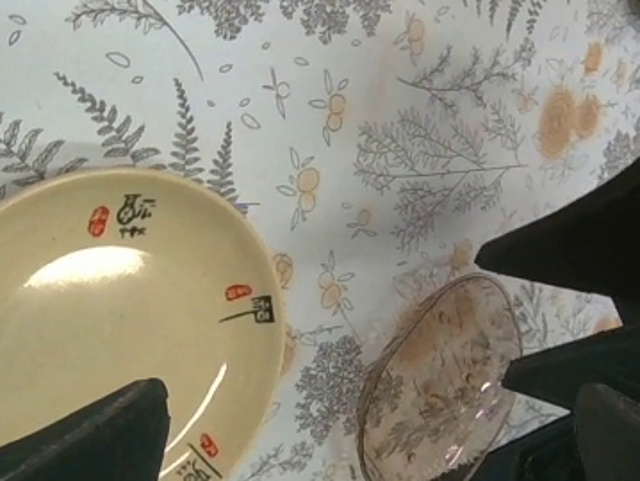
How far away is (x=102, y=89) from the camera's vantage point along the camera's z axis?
0.249 metres

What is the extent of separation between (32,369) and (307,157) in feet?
0.468

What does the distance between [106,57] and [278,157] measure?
0.274 ft

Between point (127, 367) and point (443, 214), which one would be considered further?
point (443, 214)

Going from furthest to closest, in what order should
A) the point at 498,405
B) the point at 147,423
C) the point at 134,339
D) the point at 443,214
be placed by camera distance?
the point at 498,405
the point at 443,214
the point at 134,339
the point at 147,423

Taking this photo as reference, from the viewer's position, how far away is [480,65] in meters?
0.386

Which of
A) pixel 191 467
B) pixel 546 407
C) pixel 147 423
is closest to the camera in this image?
pixel 147 423

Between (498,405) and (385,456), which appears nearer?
(385,456)

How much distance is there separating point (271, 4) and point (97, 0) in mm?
72

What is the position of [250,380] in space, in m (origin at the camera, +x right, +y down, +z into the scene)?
(-0.030, 0.062, 0.307)

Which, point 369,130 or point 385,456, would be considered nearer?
point 369,130

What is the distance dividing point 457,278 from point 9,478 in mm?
345

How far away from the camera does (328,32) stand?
12.22 inches

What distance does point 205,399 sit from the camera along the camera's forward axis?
304 millimetres

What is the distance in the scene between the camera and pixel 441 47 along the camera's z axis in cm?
36.1

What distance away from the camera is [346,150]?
0.332 meters

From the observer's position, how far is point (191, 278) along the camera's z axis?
0.936ft

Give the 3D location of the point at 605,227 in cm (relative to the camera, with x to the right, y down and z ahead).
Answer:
(13.5, -0.7, 32.4)

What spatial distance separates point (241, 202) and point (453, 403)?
22.3cm

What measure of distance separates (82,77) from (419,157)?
0.180 meters

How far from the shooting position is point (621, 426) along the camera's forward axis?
11.6cm

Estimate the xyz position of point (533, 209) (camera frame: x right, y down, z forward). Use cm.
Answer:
(14.1, -2.1, 45.7)

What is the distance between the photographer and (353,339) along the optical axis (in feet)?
1.194
